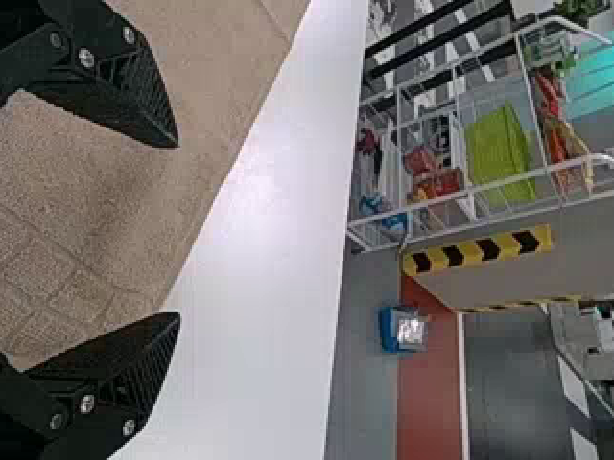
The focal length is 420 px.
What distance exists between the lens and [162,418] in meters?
0.280

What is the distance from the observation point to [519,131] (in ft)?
5.225

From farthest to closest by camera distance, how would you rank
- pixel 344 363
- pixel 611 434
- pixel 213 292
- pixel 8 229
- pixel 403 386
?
pixel 611 434, pixel 403 386, pixel 344 363, pixel 213 292, pixel 8 229

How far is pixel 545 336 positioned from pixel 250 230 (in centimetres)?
595.0

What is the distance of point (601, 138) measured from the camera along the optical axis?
1.967m

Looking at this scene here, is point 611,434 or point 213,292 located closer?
point 213,292

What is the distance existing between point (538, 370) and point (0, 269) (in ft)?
17.342

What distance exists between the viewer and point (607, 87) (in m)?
1.961

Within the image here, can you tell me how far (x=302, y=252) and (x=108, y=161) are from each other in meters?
0.202

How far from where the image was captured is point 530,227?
1957 mm

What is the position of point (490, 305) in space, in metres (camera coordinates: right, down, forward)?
(1.192, 0.494, 2.635)

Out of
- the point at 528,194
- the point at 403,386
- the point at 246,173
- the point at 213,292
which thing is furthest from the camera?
the point at 403,386

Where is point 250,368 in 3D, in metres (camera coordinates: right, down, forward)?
(-0.046, 0.113, 0.343)

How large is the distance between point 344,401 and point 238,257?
153.0 centimetres

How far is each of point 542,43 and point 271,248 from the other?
1.752 metres

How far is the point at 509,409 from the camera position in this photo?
3380 millimetres

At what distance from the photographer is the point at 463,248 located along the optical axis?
217.7 centimetres

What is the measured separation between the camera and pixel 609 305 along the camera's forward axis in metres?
7.439

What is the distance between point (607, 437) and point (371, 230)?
28.115 ft

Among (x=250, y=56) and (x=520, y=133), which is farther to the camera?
(x=520, y=133)

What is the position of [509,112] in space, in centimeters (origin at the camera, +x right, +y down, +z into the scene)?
(79.4, -46.4, 157.7)

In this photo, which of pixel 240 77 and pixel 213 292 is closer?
pixel 213 292

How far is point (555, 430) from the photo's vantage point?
4.466 metres
